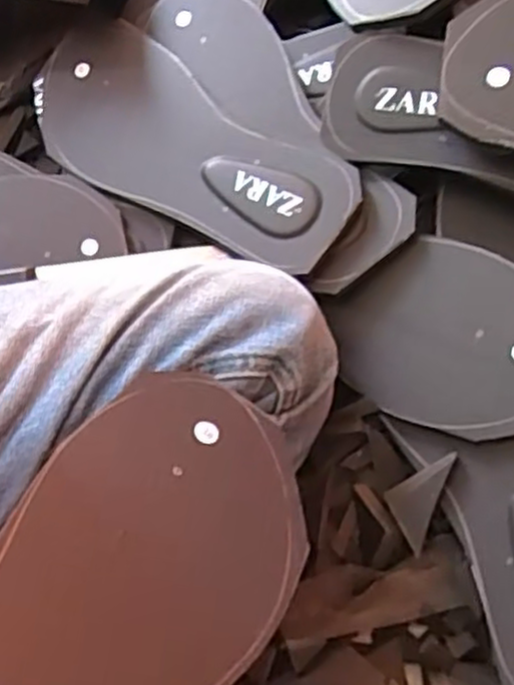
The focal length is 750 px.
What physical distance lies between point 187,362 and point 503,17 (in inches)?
9.73

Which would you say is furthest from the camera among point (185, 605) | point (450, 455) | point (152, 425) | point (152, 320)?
point (450, 455)

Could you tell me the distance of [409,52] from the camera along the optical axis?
41.9cm

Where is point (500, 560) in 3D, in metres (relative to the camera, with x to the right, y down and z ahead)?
(0.119, 0.106, 0.395)

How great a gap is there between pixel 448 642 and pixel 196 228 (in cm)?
26.5

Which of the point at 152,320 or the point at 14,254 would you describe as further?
the point at 14,254

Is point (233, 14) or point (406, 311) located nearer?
point (406, 311)

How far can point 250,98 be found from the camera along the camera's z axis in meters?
0.473

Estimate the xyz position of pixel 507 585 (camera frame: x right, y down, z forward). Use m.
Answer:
(0.121, 0.117, 0.392)

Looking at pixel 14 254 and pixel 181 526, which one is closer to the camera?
pixel 181 526

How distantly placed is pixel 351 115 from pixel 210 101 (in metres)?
0.096

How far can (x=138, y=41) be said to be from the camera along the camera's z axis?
19.29 inches

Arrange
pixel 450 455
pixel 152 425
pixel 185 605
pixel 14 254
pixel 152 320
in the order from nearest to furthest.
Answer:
pixel 185 605 → pixel 152 425 → pixel 152 320 → pixel 450 455 → pixel 14 254

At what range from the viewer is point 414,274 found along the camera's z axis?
0.432 metres

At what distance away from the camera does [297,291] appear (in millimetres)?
390

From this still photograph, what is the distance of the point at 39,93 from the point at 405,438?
336 millimetres

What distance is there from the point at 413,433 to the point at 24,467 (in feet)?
0.681

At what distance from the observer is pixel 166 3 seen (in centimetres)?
50.3

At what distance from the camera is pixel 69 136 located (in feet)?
1.623

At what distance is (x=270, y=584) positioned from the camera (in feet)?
0.972

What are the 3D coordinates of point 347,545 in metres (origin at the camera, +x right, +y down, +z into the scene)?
(0.047, 0.107, 0.419)

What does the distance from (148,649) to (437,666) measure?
0.682 feet

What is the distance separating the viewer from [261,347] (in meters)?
0.359
